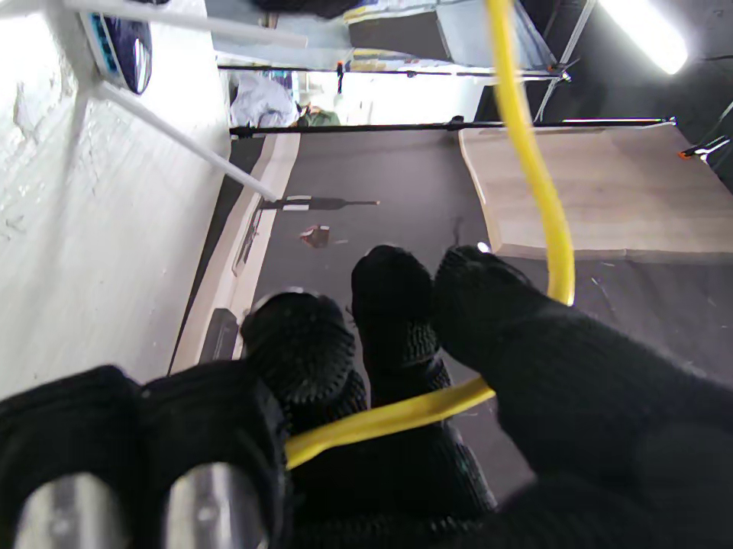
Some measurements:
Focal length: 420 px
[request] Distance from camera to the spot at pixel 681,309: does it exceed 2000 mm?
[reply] No.
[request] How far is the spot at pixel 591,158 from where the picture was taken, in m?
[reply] 1.049 m from the camera.
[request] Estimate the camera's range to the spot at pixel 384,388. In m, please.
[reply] 0.105 m from the camera.
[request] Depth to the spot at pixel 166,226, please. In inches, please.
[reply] The depth is 22.6 in.
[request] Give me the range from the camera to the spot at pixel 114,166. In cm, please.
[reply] That's 43.2 cm.
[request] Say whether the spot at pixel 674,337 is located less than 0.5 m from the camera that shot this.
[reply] No.
